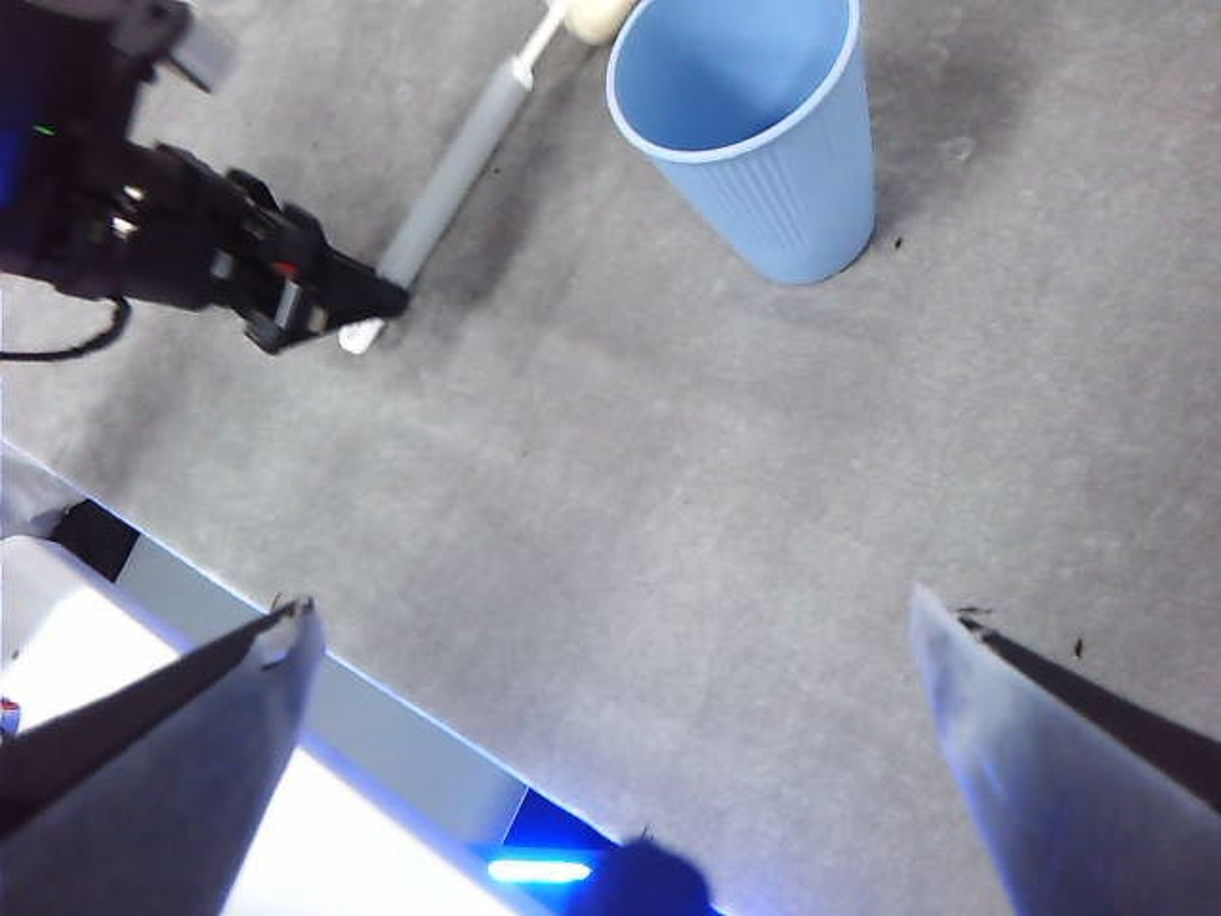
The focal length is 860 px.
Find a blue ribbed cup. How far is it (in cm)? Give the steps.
Location: (739, 94)
Endpoints: (632, 142), (870, 142)
Size in the image = 870 − 632 = 238 px
Actual size ≈ 8.2 cm
Distance from the camera = focal length × actual size ÷ size in the image = 860 × 8.2 ÷ 238 = 29.6 cm
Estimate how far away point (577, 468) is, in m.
0.373
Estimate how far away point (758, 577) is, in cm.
32.6
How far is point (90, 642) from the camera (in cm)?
46.6
